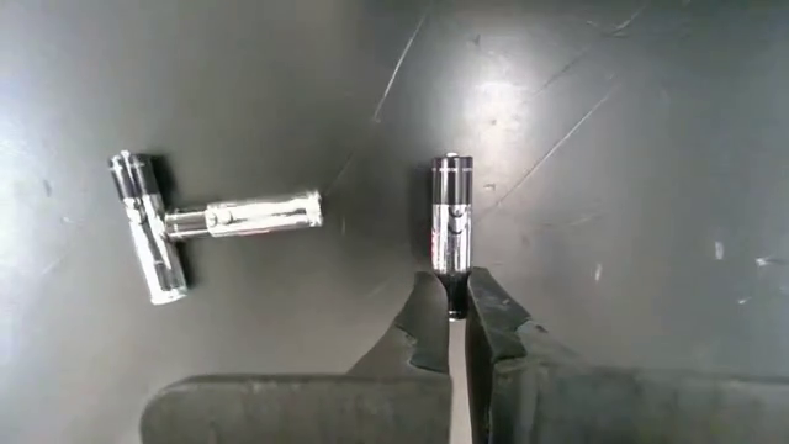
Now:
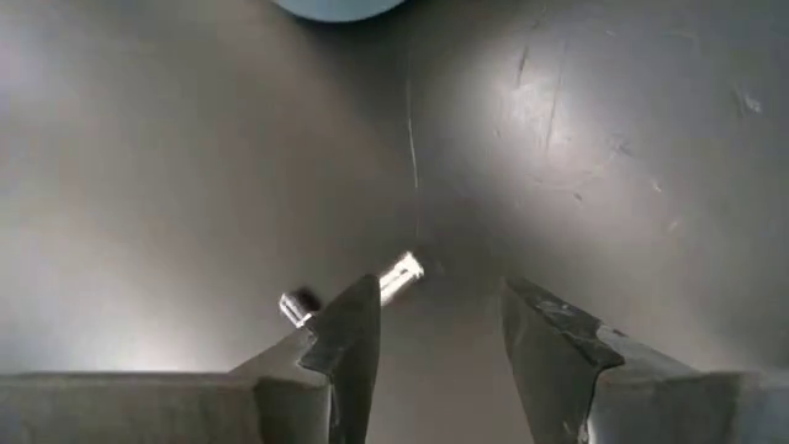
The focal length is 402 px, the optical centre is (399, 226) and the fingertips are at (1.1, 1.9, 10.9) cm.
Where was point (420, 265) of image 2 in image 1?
[321, 214]
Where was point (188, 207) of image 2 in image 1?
out of view
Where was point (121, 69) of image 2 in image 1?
out of view
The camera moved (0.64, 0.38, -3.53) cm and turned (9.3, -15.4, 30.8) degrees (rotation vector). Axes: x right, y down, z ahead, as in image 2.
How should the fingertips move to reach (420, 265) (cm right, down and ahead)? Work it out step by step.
Match in image 1: (321, 214)
Lens distortion: small
Corrected for the turn = (321, 214) rotated by (-9.3, 15.4, -30.8) degrees = (447, 290)
Parallax in x = 447 - 420 = 27 px
Pixels from centre = 447 - 399 = 48 px
Depth = (focal length · move right - pixels from centre · move ahead) / parallax = (402 · 0.64 - 48 · (-3.53)) / 27 = (257.28 - (-169.44)) / 27 = 426.72 / 27 = 15.8 cm
Right of the camera = (x - centre x) · depth / focal length = (420 - 399) · 15.8 / 402 = 0.8 cm
Down from the camera = (y - centre y) · depth / focal length = (265 - 226) · 15.8 / 402 = 1.5 cm
Offset = (right, down, depth) - fingertips = (0.8, 1.5, 15.8) - (1.1, 1.9, 10.9) = (-0.3, -0.4, 4.9) cm
Between the fingers? no
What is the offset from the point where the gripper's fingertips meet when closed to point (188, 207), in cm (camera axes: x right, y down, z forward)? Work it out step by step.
Match in image 1: out of view, so can't triangulate
Depth ≈ 17.9 cm
Right of the camera = (x - centre x) · depth / focal length = (188 - 399) · 17.9 / 402 = -9.4 cm
Down from the camera = (y - centre y) · depth / focal length = (207 - 226) · 17.9 / 402 = -0.8 cm
Offset = (right, down, depth) - fingertips = (-9.4, -0.8, 17.9) - (1.1, 1.9, 10.9) = (-10.5, -2.7, 7.0) cm
Between the fingers? no
